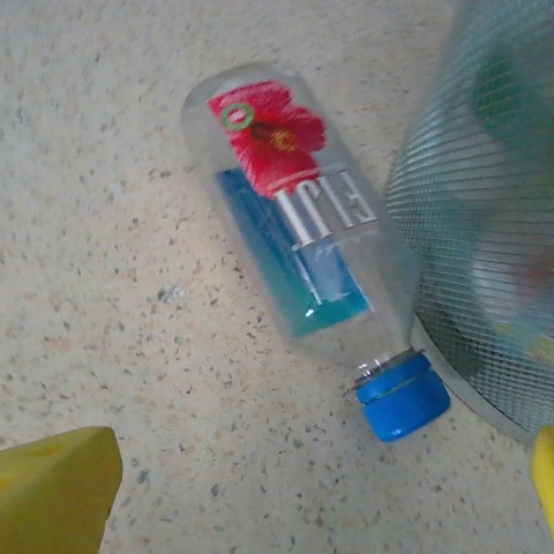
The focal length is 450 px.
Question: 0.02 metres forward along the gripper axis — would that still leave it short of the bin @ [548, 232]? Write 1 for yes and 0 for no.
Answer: 1

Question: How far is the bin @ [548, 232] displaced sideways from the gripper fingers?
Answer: Approximately 60 millimetres right.

